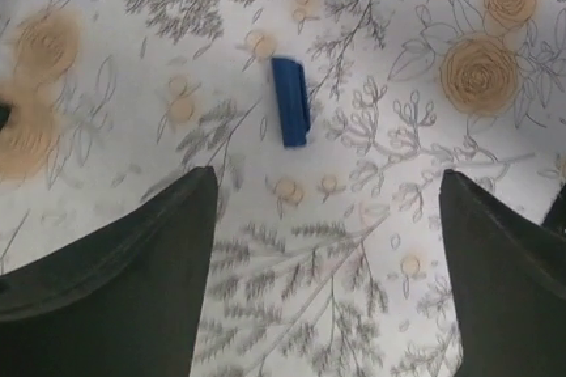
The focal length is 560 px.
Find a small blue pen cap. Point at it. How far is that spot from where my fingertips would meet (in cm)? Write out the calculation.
Where the fingertips would meet: pixel (330, 180), depth ≈ 14.9 cm
Small blue pen cap: pixel (288, 70), depth ≈ 25.0 cm
Forward = object depth - fingertip depth = 25.0 - 14.9 = 10.1 cm
Right of the fingertips ≈ -2.0 cm
Down from the fingertips ≈ -3.6 cm
Straight-line distance = √(forward² + right² + down²) = √(10.1² + (-2.0)² + (-3.6)²) = 10.9 cm
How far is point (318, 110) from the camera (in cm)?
26.0
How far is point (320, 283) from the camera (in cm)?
25.7
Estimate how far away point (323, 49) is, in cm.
26.1
